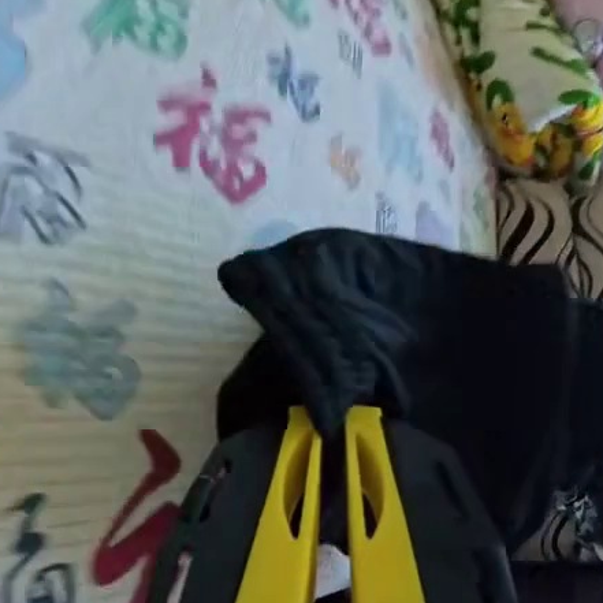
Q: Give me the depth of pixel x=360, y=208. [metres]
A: I'd say 0.501 m.
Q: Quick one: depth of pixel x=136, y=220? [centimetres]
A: Close to 29.3 cm.
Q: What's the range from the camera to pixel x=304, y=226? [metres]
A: About 0.426 m from the camera.
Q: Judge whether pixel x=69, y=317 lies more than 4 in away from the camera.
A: yes
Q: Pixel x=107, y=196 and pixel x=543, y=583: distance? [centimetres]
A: roughly 96.3 cm
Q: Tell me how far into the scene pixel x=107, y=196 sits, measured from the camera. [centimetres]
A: 27.8 cm from the camera.
